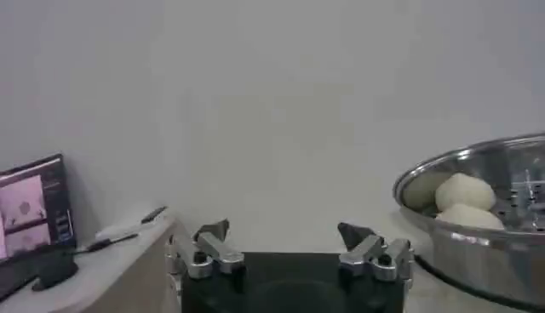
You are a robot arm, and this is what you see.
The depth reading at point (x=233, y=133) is 734 millimetres.
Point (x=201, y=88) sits 725 millimetres from the camera.
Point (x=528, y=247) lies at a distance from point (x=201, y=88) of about 679 millimetres.
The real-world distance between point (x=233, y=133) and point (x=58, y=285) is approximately 476 millimetres.
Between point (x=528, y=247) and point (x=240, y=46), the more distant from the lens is point (x=240, y=46).
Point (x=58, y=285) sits 519 millimetres from the camera.
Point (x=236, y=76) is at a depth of 710 millimetres.
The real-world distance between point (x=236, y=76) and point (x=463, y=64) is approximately 531 millimetres.
